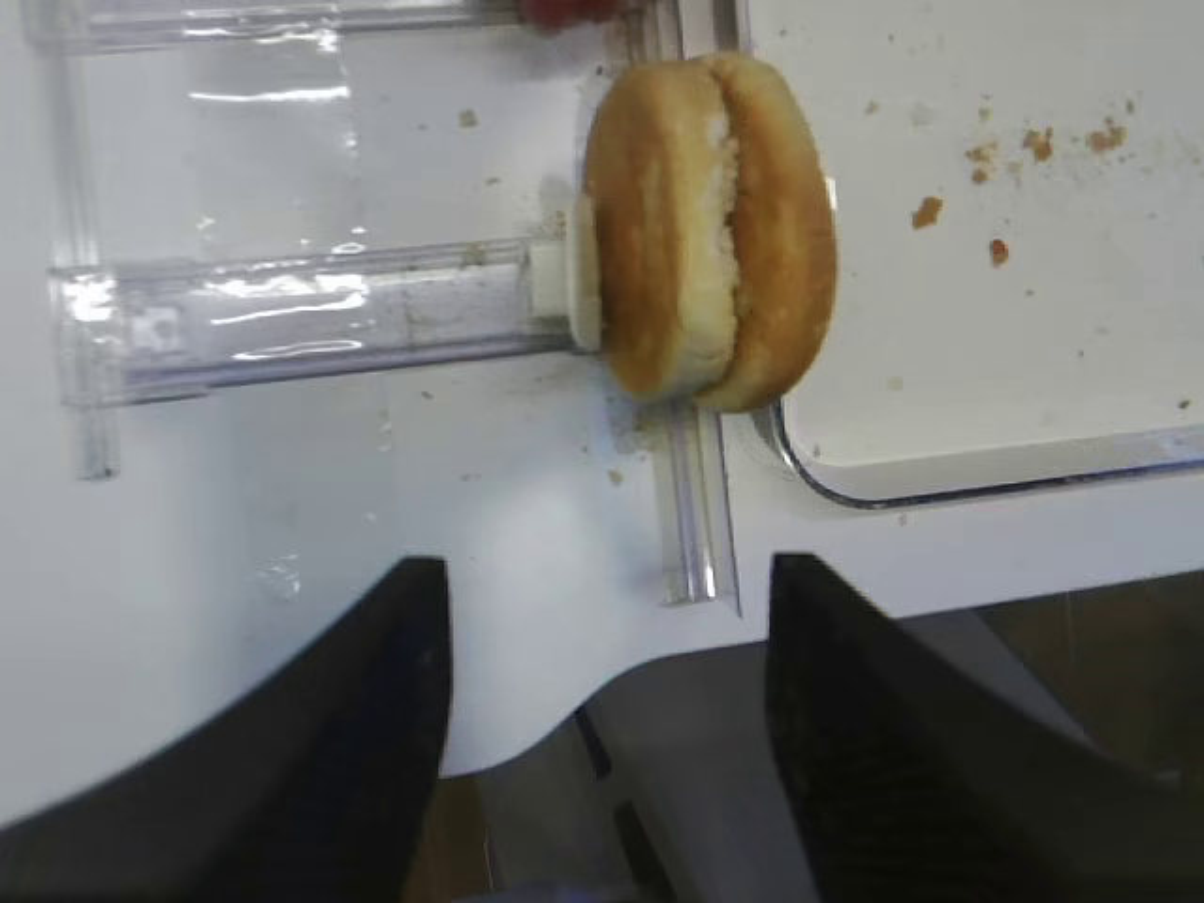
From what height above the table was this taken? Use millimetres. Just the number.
285

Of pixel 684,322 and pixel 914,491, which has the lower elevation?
pixel 914,491

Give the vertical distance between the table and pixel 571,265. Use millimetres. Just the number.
53

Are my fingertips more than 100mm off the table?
yes

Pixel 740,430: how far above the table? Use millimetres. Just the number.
0

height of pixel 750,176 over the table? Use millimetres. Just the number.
88

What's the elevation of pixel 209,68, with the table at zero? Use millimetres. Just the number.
0

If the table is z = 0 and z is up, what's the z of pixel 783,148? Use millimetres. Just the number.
93

